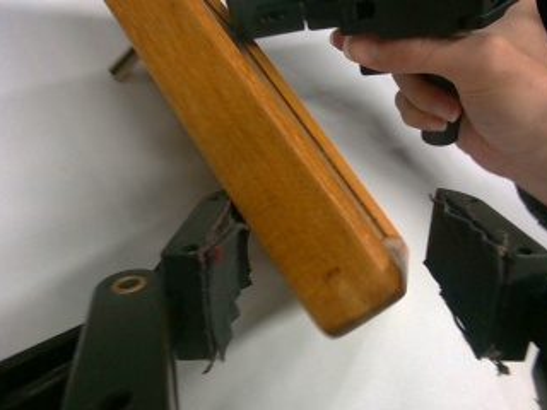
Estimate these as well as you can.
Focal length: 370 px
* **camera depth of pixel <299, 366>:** 0.147m.
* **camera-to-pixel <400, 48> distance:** 0.161m.
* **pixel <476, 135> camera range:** 0.205m.
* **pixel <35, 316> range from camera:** 0.120m.
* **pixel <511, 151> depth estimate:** 0.190m.
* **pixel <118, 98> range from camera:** 0.177m.
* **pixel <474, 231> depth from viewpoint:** 0.080m.
